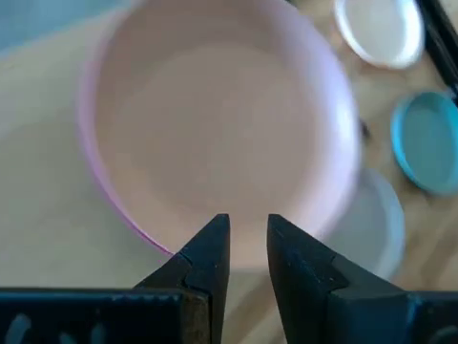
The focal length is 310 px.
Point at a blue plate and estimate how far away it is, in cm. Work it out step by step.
Position in the image: (430, 133)
Edges: (409, 98), (456, 192)
Size in pixels = sqrt((456 - 409)**2 + (192 - 98)**2) = 105 px
Real size ~ 18.8 cm
Distance = focal length * real size / size in pixels = 310 * 18.8 / 105 = 55.5 cm
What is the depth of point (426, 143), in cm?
55.8
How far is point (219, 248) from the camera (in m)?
0.08
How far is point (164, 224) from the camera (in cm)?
18.8
